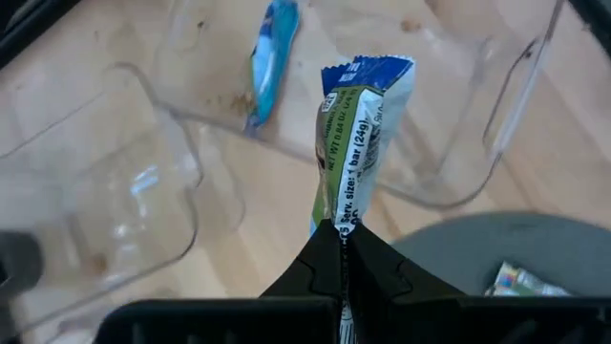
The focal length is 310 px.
Operator: Estimate the camera's range to the blue-and-white bar at (360, 135).
Robot: 9.8 cm.
Operator: Estimate the camera's range to point (292, 146).
Robot: 33.0 cm.
Operator: Estimate the camera's range to point (443, 195).
Robot: 29.0 cm.
Operator: Estimate the camera's range to point (470, 65).
Robot: 28.8 cm.
